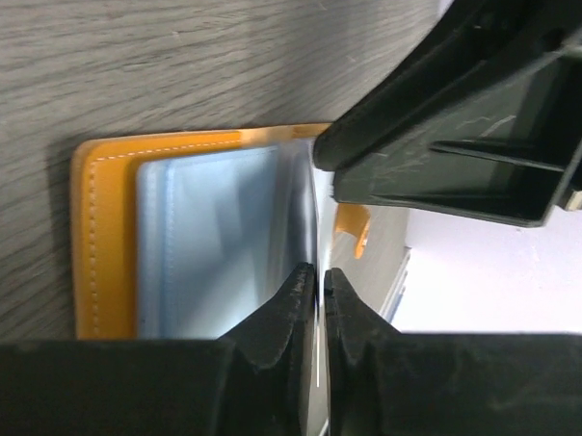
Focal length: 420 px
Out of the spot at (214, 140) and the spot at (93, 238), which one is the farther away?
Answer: The spot at (214, 140).
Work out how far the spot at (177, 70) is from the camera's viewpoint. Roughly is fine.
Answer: 109 millimeters.
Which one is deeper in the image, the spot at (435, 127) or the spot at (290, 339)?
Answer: The spot at (435, 127).
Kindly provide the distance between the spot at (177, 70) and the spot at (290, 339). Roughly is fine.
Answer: 74 millimeters.
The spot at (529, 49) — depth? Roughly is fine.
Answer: 123 millimeters.
